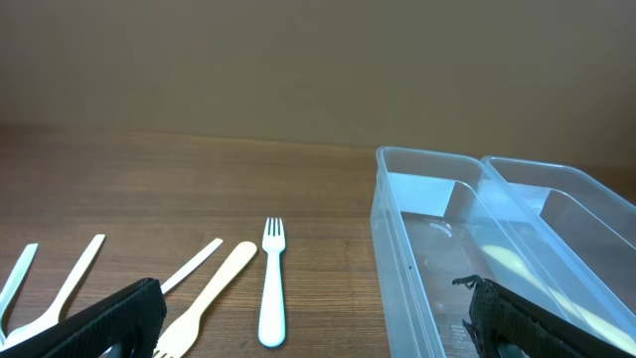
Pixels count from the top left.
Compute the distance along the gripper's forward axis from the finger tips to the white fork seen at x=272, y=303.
142 millimeters.
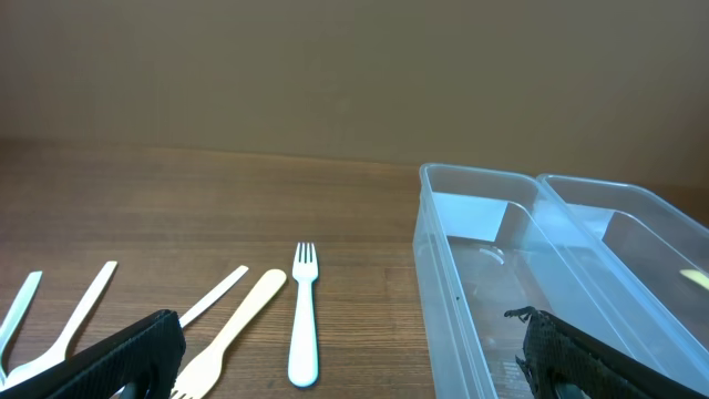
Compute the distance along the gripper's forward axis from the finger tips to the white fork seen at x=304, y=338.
142 millimeters.
